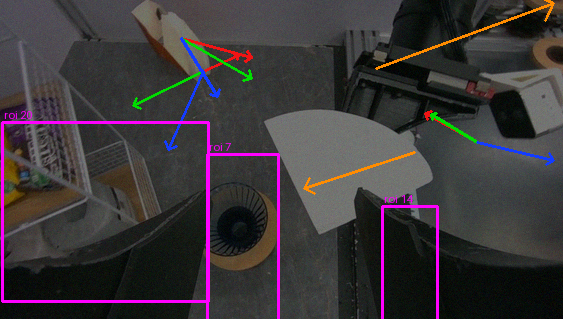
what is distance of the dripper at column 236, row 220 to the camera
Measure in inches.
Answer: 17.2 inches
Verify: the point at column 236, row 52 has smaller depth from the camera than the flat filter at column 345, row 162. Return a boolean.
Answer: False
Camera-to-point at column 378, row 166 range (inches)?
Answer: 9.5 inches
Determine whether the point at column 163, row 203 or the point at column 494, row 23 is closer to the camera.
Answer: The point at column 163, row 203
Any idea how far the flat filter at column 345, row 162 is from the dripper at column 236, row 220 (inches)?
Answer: 9.7 inches
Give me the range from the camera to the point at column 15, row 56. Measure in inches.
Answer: 24.8 inches
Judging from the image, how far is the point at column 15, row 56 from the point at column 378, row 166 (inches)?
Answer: 32.0 inches
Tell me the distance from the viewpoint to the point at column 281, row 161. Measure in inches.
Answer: 24.2 inches
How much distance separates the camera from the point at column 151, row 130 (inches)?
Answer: 25.6 inches
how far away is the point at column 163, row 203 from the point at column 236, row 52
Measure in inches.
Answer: 16.7 inches
